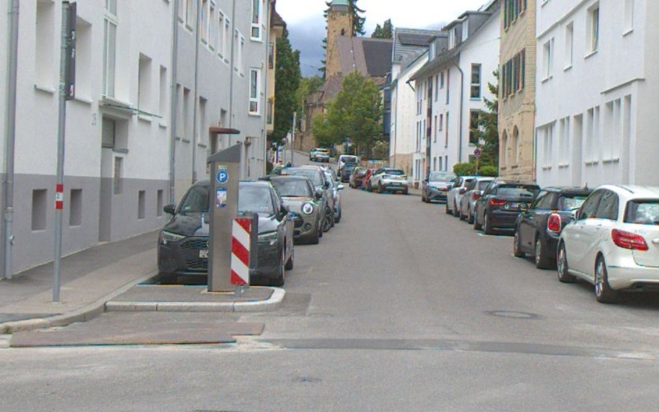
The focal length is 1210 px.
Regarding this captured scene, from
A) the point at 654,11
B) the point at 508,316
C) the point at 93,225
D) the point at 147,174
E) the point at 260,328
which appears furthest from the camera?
the point at 654,11

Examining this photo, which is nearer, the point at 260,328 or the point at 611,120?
the point at 260,328

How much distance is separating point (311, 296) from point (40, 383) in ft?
23.1

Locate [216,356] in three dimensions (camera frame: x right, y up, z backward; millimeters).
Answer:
(-940, -1200, -10115)

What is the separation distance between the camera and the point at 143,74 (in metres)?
26.2

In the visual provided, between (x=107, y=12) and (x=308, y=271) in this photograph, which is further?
(x=107, y=12)

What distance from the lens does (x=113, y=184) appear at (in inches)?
888

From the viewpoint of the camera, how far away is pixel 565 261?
1931cm

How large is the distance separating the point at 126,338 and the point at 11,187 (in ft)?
17.7

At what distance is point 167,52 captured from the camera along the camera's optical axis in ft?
91.1

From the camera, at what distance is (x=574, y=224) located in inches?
737

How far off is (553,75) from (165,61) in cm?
1907

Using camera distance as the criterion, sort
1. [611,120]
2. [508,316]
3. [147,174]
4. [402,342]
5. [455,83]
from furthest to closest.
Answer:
[455,83] → [611,120] → [147,174] → [508,316] → [402,342]

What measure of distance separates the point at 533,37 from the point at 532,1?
1.46m

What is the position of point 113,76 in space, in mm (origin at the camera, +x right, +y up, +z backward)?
(-4232, 2407, -23749)

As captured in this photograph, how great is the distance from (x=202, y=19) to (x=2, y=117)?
1893 cm

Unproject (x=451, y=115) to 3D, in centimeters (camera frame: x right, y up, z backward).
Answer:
(803, 569, -7977)

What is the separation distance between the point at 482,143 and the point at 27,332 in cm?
6653

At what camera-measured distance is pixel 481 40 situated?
3017 inches

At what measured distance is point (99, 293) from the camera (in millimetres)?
14639

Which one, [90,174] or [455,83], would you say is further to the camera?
[455,83]

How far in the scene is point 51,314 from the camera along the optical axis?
41.5ft

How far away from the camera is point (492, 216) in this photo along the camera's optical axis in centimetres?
3122
